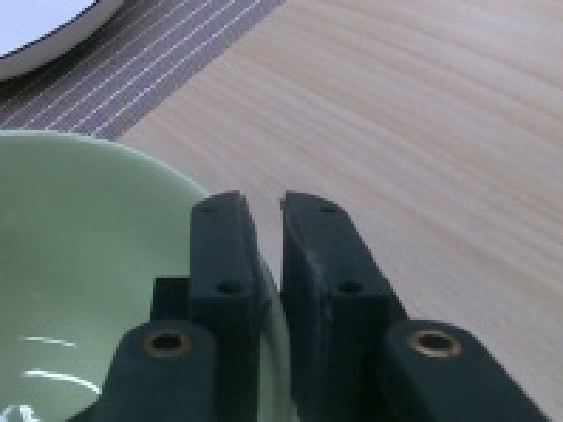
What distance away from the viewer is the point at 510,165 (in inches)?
8.86

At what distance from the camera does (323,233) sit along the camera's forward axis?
0.311 feet

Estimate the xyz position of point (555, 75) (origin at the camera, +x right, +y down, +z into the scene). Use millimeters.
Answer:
(103, -52, 247)

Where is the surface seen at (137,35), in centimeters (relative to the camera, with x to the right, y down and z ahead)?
(-7.7, -9.3, 31.8)

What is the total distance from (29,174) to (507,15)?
21.0cm

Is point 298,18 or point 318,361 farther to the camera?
point 298,18

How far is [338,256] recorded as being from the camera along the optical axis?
0.088m

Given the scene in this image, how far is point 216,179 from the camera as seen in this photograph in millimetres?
246

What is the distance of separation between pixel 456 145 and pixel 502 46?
0.056 metres

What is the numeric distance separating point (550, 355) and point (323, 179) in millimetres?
96

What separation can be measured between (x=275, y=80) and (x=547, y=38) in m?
0.111

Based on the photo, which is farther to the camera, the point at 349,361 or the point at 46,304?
the point at 46,304

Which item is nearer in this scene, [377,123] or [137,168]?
[137,168]

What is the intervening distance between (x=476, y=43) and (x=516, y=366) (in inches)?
5.53

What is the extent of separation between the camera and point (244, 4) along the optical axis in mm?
316

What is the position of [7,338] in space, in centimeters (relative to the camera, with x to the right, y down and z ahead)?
(-8.1, 3.8, 17.4)

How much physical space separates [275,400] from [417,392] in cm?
2.8

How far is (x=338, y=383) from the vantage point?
8.1 cm

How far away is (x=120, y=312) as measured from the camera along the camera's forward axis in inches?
6.44

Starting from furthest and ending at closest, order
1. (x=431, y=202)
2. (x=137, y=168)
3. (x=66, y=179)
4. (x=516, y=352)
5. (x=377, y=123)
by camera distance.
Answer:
(x=377, y=123) → (x=431, y=202) → (x=516, y=352) → (x=66, y=179) → (x=137, y=168)

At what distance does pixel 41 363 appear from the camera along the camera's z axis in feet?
0.570

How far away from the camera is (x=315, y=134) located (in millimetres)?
251

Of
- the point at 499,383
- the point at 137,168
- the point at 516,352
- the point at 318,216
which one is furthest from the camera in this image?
the point at 516,352
